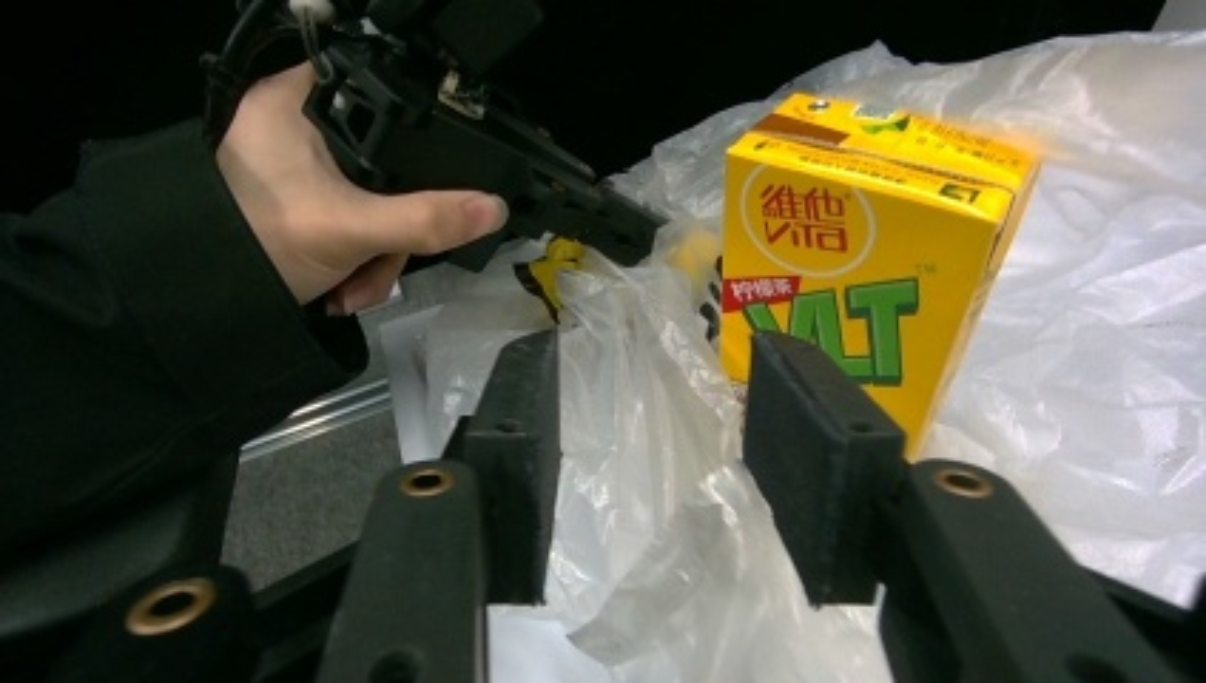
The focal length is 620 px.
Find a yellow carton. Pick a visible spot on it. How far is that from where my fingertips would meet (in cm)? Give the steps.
Where the fingertips would meet: pixel (650, 377), depth ~ 11.2 cm
Yellow carton: pixel (877, 197), depth ~ 13.5 cm
Ahead = object depth - fingertip depth = 13.5 - 11.2 = 2.3 cm
Right of the fingertips ~ 5.1 cm
Down from the fingertips ~ -3.8 cm
Total distance = sqrt(ahead**2 + right**2 + down**2) = sqrt(2.3**2 + 5.1**2 + (-3.8)**2) = 6.8 cm
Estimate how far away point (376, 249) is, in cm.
19.2
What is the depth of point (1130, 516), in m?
0.18
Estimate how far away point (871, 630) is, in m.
0.16
